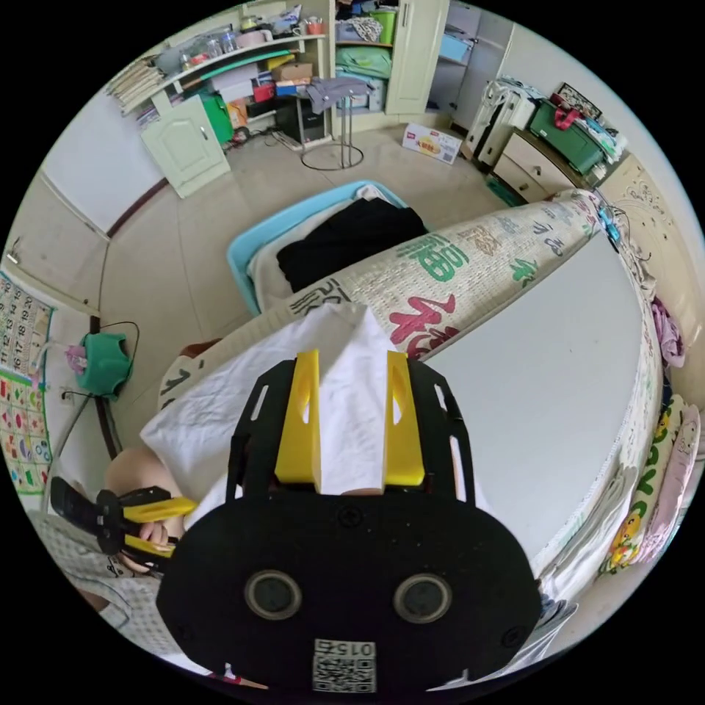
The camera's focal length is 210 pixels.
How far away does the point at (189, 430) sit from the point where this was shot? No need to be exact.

The camera is 21 centimeters from the point at (189, 430).

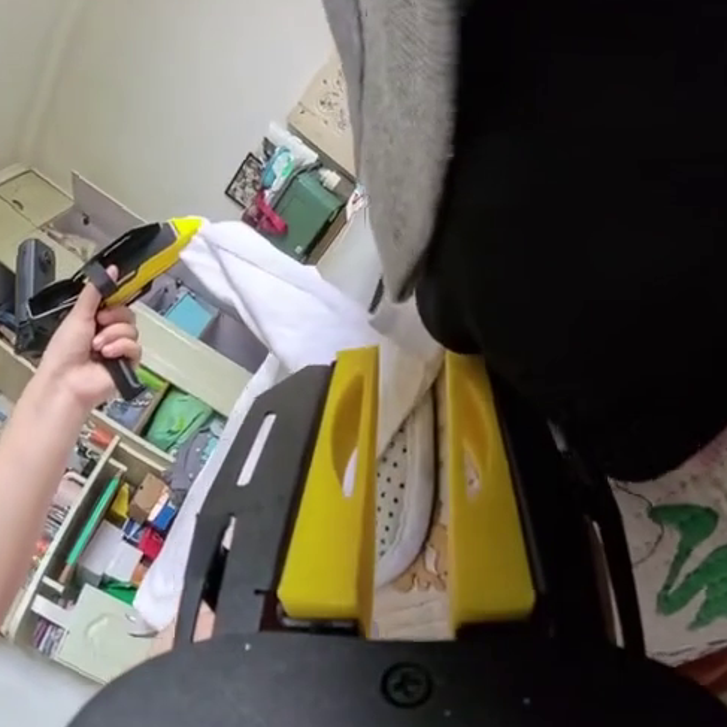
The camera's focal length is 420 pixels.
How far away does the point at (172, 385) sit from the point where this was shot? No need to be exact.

The camera is 271 centimeters from the point at (172, 385).

